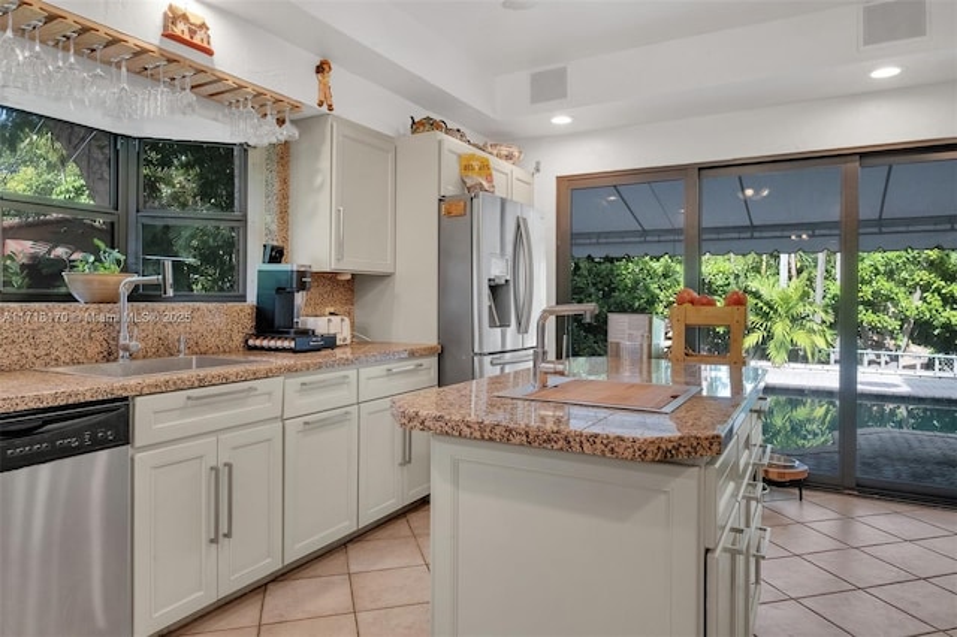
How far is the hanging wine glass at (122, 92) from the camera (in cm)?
227.1
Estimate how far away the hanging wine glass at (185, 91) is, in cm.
240.7
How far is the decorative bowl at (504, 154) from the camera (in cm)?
432.0
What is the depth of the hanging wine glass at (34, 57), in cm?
195.6
